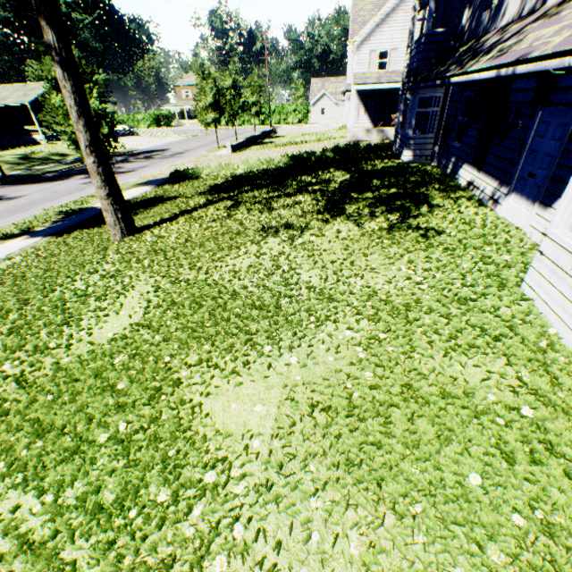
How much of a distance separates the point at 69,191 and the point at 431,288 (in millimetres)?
20869

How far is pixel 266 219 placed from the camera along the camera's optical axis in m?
8.68

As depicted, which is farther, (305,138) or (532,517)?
(305,138)

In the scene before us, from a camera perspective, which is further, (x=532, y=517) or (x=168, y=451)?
(x=168, y=451)

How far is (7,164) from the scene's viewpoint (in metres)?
25.7

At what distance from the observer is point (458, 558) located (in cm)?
202

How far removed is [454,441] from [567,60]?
4.33m

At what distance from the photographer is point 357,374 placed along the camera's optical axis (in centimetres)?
346

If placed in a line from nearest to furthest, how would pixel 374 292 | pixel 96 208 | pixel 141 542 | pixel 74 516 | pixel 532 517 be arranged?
pixel 532 517
pixel 141 542
pixel 74 516
pixel 374 292
pixel 96 208

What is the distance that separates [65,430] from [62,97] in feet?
55.0

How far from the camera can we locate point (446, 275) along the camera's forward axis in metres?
4.83

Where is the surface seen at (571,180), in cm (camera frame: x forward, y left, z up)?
(342, -342, 126)

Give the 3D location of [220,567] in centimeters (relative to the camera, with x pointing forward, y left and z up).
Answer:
(213, 49, -209)

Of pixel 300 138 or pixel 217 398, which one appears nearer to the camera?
pixel 217 398

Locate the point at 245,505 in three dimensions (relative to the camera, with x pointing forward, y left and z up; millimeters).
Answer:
(2484, 353, -1906)

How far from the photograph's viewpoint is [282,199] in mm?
10172

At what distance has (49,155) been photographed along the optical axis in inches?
1155

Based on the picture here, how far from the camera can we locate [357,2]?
2716 centimetres

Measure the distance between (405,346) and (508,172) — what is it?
5881mm

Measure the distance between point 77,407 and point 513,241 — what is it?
7990 mm

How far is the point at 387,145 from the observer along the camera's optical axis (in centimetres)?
1664

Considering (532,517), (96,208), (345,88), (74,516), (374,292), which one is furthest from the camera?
(345,88)

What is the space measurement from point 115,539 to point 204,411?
124 cm
